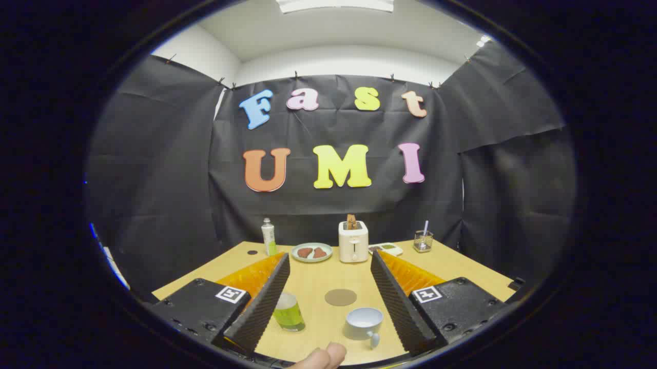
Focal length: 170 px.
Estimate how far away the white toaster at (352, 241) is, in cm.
69.1
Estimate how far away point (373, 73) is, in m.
1.078
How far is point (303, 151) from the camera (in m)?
0.993
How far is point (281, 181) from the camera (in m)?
0.962
